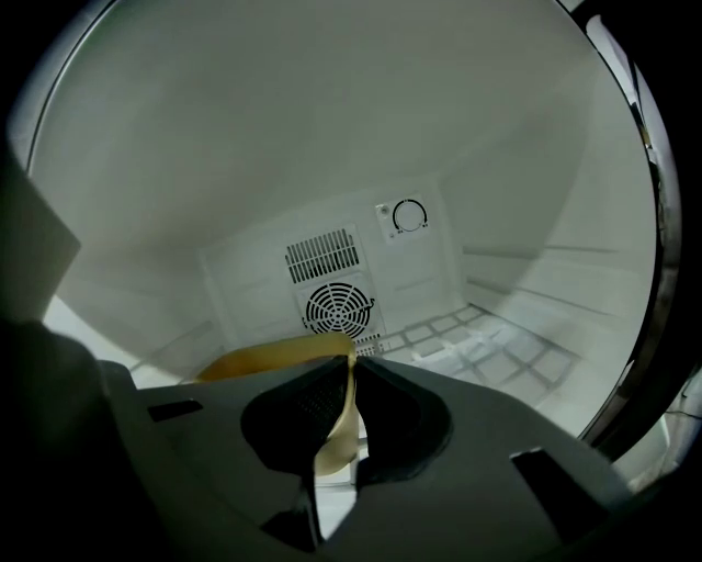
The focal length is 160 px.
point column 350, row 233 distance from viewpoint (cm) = 20.4
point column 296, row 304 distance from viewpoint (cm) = 21.3
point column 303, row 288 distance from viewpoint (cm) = 21.1
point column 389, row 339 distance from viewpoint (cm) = 20.8
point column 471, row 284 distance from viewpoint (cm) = 19.5
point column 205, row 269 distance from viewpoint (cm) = 19.3
